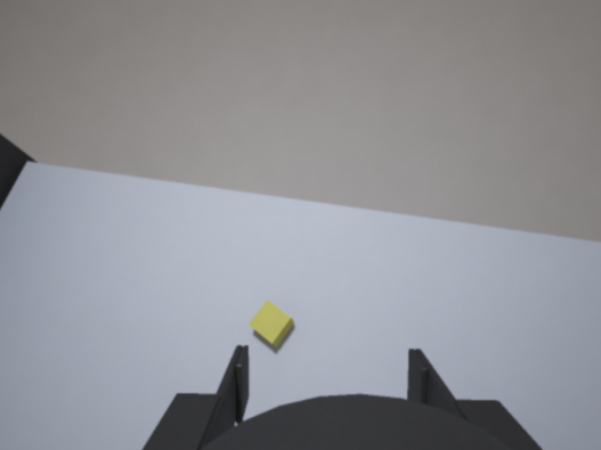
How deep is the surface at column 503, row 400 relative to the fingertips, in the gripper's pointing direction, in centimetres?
13.0 cm.
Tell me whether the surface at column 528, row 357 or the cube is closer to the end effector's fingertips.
The cube.
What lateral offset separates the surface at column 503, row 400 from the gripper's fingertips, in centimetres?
14.0 cm to the right.
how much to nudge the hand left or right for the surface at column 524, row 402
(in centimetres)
15.4 cm to the right.
